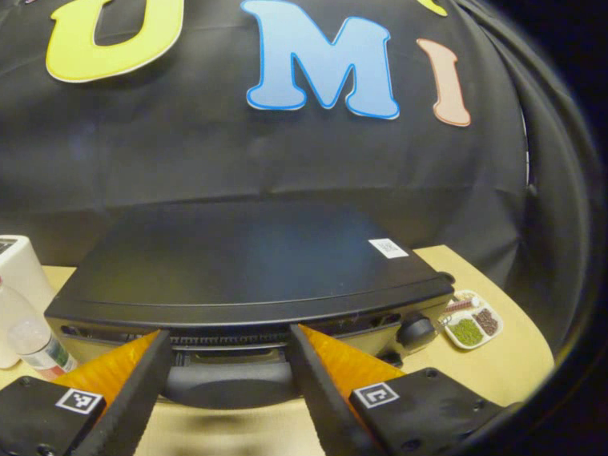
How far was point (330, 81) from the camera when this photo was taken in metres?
0.433

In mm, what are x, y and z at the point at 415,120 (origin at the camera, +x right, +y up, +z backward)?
(280, 267, -510)

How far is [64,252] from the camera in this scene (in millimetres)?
405

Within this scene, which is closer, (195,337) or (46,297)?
(195,337)

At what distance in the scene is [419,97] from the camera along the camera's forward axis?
494 mm

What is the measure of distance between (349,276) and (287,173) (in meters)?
0.327

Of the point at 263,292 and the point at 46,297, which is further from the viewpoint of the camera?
the point at 46,297

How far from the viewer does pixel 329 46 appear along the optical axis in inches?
15.69

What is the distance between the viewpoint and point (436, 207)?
0.650 metres

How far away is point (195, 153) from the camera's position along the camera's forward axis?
0.413 meters

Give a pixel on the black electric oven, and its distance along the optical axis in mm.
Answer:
(244, 258), 218 mm

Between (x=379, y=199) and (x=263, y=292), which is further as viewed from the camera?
(x=379, y=199)

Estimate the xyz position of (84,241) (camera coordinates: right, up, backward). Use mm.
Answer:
(-475, -38, -411)

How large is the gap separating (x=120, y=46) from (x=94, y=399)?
55.3cm

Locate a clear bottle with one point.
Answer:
(25, 326)

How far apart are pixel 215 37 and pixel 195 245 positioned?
0.431 metres

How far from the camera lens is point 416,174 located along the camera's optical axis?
1.901ft

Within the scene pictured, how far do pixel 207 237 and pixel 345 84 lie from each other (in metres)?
0.440

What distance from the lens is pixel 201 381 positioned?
113 mm
